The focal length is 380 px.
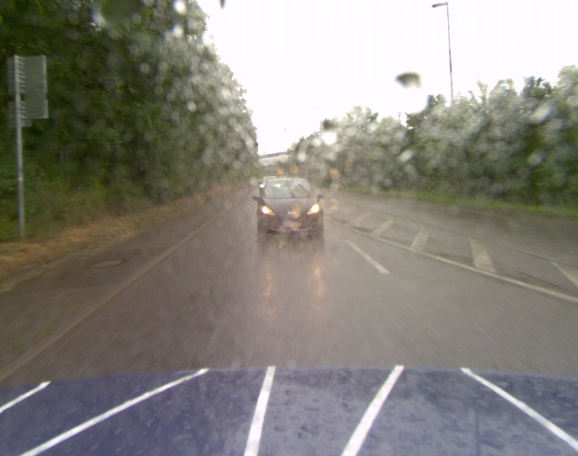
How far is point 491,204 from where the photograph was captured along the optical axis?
15.2 meters

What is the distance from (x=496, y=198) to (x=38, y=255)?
17531 mm

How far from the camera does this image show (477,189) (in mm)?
19148

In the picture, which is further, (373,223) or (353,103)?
(353,103)

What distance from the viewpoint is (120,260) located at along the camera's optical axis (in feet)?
25.6

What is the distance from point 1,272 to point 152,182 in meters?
8.90

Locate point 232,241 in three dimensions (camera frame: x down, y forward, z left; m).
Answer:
(0.31, 9.78, 1.47)

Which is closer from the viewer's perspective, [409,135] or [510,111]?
[510,111]

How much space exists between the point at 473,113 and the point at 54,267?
55.6ft

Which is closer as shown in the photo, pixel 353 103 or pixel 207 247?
pixel 207 247

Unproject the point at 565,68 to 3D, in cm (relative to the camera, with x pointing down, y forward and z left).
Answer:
(-648, 1502, -1113)

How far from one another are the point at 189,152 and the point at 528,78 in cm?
1653

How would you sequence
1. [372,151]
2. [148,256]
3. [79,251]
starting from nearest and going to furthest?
1. [148,256]
2. [79,251]
3. [372,151]

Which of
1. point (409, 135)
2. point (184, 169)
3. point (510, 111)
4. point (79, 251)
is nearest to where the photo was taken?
point (79, 251)

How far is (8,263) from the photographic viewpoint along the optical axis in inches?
273

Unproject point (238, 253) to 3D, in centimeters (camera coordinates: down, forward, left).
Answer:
(51, 843, 114)

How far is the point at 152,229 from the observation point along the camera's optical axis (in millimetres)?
12890

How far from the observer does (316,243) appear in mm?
9337

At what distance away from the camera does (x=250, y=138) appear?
2281 inches

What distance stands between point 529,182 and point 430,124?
13.0 m

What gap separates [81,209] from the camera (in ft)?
35.5

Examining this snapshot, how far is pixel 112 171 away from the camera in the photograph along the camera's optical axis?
14367 millimetres

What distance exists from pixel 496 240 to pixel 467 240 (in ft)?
1.99
